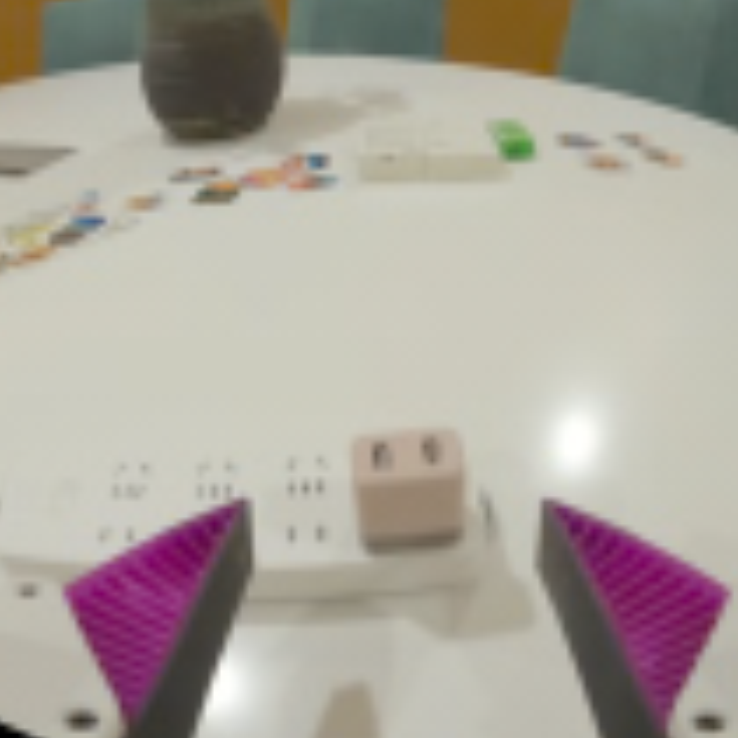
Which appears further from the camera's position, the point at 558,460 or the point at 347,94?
the point at 347,94

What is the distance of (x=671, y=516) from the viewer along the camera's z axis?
0.269 m

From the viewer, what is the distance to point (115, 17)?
1557mm

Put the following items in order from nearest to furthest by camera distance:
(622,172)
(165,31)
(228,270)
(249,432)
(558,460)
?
(558,460)
(249,432)
(228,270)
(622,172)
(165,31)

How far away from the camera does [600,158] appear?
0.643 meters

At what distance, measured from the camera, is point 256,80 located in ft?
2.343

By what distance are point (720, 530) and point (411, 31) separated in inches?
60.05

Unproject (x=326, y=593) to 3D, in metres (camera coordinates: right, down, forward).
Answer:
(-0.018, 0.095, 0.247)

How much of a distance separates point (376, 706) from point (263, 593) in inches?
2.65

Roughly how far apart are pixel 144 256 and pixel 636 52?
1135mm

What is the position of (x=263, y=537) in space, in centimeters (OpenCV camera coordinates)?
(-4.3, 7.0, 24.5)

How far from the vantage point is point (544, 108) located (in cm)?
80.8

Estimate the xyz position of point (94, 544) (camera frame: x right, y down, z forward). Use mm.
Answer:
(-117, 78, 238)

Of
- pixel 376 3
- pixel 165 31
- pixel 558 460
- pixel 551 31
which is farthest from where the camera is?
pixel 551 31

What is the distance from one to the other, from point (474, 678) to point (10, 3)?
11.535ft

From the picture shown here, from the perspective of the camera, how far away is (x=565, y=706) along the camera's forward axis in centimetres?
20.2

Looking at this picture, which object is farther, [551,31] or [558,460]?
[551,31]

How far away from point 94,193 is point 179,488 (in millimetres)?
520

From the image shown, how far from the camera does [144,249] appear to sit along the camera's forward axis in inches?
20.77

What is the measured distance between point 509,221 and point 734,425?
28.8cm

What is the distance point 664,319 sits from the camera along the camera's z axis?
394 mm

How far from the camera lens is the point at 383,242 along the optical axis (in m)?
0.506

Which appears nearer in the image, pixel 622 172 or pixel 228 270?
pixel 228 270
